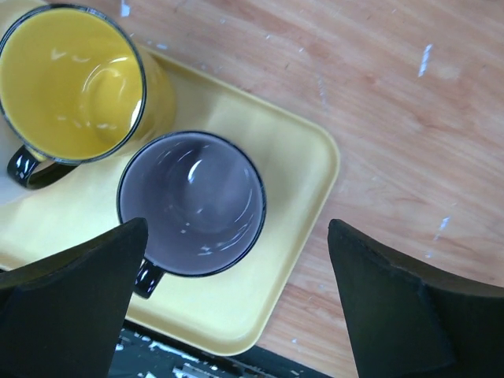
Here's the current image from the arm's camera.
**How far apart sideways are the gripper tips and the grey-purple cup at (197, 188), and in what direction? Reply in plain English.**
My estimate is 3.9 centimetres to the left.

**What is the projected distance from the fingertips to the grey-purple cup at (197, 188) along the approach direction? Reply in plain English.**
Around 8.8 centimetres to go.

